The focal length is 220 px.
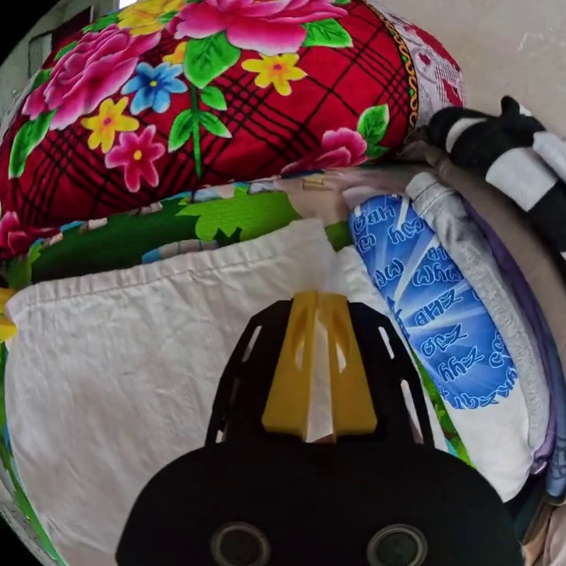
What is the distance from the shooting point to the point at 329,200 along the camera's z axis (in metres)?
0.293

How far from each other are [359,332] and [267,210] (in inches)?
9.06

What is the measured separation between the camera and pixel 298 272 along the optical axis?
0.237m

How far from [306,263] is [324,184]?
14.5 cm

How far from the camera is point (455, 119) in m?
0.129

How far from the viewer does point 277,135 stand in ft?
0.948

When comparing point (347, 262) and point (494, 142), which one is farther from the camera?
point (347, 262)

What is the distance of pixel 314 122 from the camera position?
28.6cm

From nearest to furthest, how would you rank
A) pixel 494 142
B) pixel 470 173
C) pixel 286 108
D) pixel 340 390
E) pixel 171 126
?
pixel 340 390, pixel 494 142, pixel 470 173, pixel 171 126, pixel 286 108

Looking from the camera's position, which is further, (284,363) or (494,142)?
(494,142)

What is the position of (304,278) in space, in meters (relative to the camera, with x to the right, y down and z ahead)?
(0.022, -0.005, 0.233)

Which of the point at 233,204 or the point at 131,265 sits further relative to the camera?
the point at 233,204

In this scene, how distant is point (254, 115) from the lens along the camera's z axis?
0.259 meters

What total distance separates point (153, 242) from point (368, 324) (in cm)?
25.7

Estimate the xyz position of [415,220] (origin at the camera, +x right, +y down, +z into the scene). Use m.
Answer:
(0.140, -0.070, 0.203)

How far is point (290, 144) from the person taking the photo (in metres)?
0.303

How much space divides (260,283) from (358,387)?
0.175m

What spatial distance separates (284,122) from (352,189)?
143 millimetres

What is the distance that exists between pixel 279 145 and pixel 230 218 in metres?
0.142

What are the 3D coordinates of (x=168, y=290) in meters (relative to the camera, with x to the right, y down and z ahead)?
(-0.119, 0.006, 0.214)

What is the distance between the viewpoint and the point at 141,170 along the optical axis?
23.9 cm

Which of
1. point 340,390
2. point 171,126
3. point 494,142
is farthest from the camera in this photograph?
point 171,126

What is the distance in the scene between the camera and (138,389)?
16.6 cm
